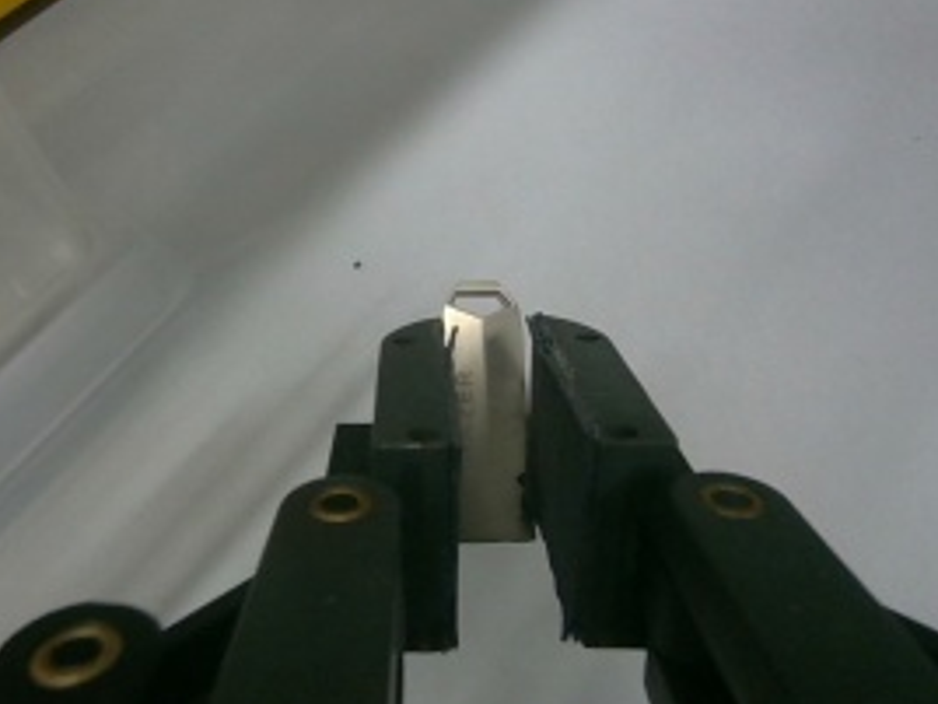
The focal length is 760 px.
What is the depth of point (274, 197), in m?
0.16
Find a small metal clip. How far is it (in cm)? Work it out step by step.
Location: (491, 418)
Edges: (481, 281), (501, 539)
Apparent span = √((501 - 481)² + (539 - 281)²) = 259 px
True span ≈ 3.1 cm
Depth = focal length · true span / apparent span = 760 · 3.1 / 259 = 9.1 cm
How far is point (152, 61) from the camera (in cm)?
18.1
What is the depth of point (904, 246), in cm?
16.2
